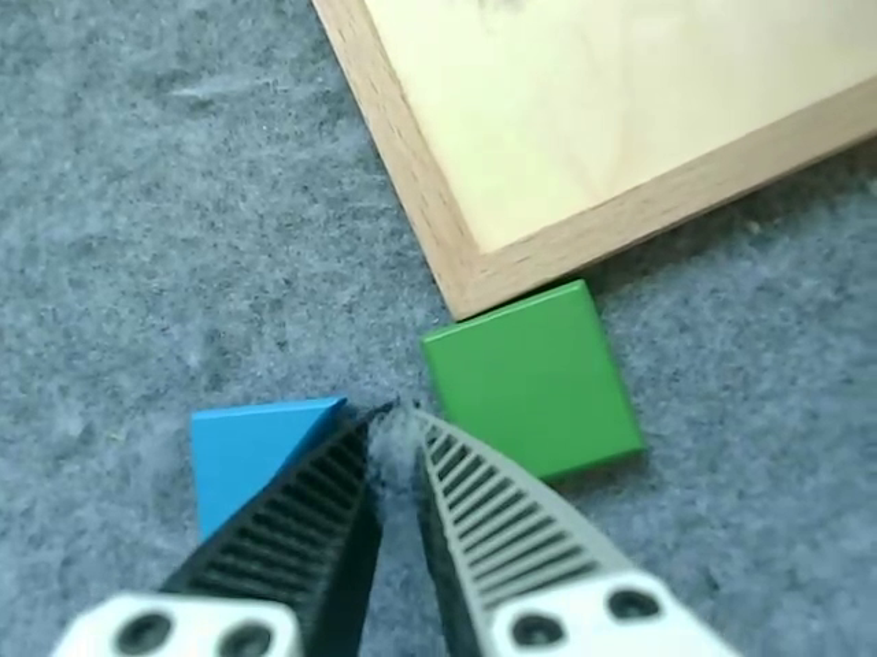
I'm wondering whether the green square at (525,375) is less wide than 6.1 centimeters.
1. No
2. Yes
2
